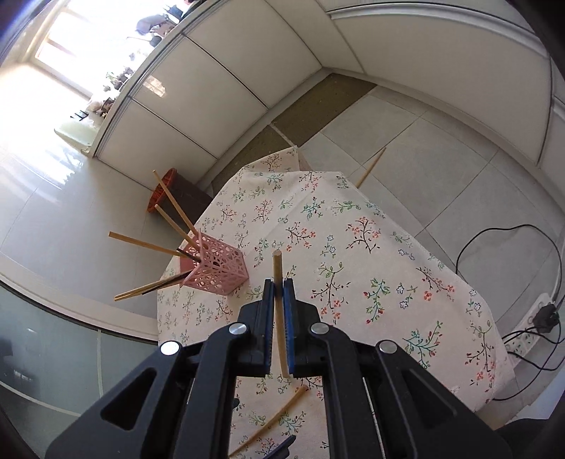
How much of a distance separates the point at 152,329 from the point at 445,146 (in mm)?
1053

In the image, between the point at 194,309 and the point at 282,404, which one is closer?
the point at 282,404

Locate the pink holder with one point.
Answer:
(215, 267)

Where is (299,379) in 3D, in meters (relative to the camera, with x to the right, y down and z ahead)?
(0.027, 0.196, 0.245)

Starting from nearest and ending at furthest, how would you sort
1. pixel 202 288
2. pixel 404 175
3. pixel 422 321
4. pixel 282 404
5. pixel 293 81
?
pixel 422 321 < pixel 282 404 < pixel 202 288 < pixel 404 175 < pixel 293 81

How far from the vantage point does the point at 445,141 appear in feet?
1.548

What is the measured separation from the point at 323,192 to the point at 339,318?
0.200 m

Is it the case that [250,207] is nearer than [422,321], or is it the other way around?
[422,321]

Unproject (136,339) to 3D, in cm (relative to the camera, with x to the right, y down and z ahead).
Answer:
(-42.1, 31.3, 48.4)

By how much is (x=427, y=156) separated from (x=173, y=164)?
120.9 cm

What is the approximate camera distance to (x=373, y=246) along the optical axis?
0.262 metres

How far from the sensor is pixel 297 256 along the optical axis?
1.097 feet

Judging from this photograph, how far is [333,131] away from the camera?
799 mm

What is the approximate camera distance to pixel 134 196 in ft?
3.256

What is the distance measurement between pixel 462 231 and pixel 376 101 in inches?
24.81

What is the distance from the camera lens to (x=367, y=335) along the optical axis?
220 mm

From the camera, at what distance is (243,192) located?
496 mm

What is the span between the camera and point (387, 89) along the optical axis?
697mm

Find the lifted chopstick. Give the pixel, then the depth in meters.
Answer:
(278, 278), 0.127 meters
